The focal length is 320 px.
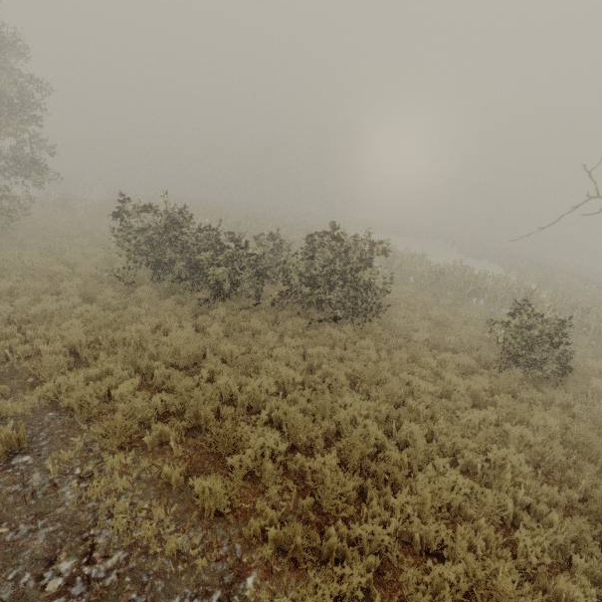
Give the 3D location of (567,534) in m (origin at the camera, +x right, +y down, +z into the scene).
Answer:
(3.86, 3.38, 4.62)

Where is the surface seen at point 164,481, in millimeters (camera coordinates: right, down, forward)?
(-2113, 2791, 4992)

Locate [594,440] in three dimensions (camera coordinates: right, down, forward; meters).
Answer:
(5.83, 2.76, 6.30)

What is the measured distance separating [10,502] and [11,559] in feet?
2.86

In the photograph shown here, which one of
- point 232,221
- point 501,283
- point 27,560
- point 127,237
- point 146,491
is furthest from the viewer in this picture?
point 232,221

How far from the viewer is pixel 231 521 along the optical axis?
4.53 metres

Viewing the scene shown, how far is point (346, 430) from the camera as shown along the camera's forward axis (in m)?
6.23

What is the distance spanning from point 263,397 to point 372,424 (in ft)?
7.40

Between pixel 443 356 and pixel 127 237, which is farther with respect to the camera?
pixel 127 237

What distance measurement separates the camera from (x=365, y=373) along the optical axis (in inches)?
316

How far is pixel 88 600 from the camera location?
11.6ft

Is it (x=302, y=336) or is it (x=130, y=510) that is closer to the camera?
(x=130, y=510)

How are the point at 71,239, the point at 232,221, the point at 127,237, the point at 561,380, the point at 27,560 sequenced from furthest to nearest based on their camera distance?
the point at 232,221
the point at 71,239
the point at 127,237
the point at 561,380
the point at 27,560

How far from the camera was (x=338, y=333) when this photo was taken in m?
9.91

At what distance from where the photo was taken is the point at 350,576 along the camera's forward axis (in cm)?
372

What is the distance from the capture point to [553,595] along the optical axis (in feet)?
13.1

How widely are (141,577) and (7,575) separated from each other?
1.45 m

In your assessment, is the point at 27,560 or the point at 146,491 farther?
the point at 146,491

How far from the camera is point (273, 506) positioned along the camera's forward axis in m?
4.83

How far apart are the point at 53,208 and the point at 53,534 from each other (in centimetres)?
3094

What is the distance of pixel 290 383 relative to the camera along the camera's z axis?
7678 millimetres

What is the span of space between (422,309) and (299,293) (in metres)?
6.20
